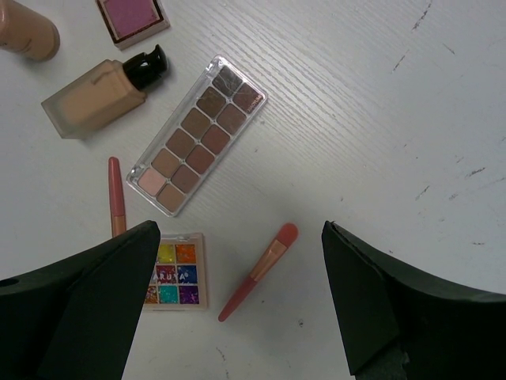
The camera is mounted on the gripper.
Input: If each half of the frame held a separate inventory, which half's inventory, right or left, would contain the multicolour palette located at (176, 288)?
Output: Left.
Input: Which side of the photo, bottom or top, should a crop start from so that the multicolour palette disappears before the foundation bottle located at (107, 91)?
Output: Bottom.
